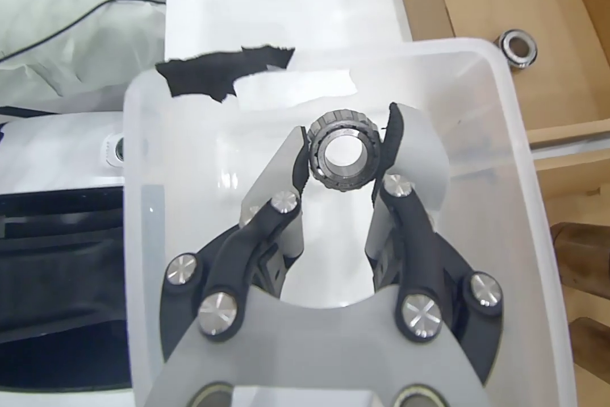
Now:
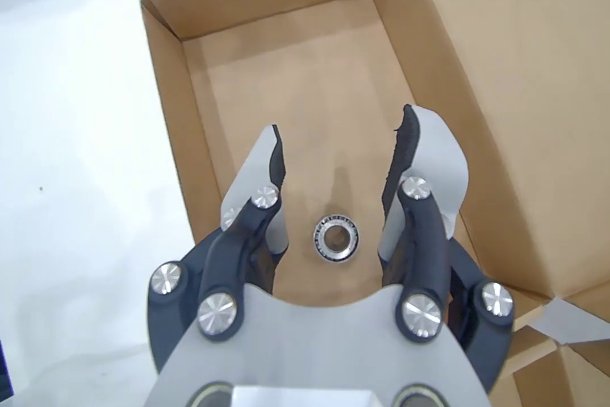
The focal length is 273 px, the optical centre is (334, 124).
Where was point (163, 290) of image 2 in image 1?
on the gripper
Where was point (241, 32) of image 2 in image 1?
out of view
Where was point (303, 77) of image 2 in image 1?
out of view
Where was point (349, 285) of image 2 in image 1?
hidden
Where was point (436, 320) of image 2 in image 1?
on the gripper
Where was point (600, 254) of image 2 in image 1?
out of view
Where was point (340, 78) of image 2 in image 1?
out of view
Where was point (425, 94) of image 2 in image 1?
out of view
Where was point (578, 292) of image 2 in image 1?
out of view
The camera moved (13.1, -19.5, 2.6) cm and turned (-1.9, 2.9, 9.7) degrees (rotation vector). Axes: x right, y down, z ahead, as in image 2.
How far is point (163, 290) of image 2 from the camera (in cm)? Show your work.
In image 1: it moves with the camera, so can't triangulate
Depth ≈ 6.7 cm
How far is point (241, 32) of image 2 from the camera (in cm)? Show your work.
In image 1: out of view, so can't triangulate
Depth ≈ 26.2 cm
